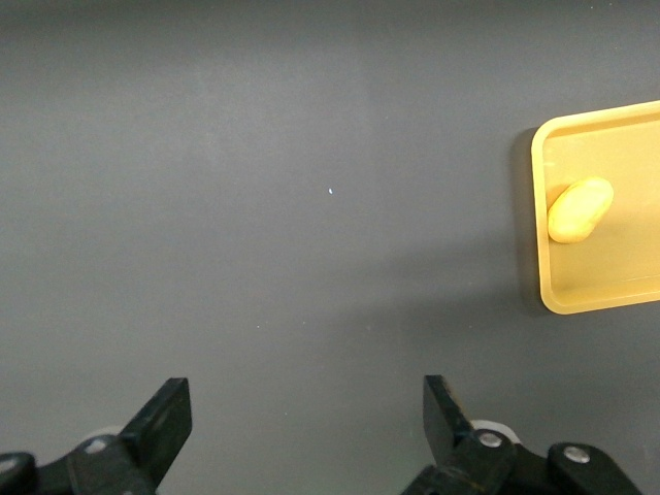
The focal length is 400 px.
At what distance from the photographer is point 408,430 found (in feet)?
1.988

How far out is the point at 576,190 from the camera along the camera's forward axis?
0.494 meters

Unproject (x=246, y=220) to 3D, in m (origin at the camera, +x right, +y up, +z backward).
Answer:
(-0.118, 0.044, -0.549)

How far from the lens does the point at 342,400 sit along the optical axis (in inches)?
23.52

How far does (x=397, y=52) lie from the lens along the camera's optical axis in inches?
20.12

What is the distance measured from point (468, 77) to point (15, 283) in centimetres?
68.6

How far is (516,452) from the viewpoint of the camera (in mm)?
102

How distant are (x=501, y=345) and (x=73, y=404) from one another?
0.646 meters

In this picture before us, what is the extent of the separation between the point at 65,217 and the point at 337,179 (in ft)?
1.246

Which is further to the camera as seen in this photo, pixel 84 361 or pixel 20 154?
pixel 84 361

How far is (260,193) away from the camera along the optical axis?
1.782 feet

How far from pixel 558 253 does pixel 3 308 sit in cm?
79.2

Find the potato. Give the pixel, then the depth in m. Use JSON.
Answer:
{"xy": [580, 208], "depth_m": 0.488}

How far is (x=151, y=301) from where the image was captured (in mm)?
570

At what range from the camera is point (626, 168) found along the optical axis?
53.2 cm

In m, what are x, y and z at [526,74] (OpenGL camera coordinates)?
(0.251, 0.231, -0.516)

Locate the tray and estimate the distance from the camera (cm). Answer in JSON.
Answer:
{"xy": [598, 293], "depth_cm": 55.3}

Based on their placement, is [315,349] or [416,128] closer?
[416,128]
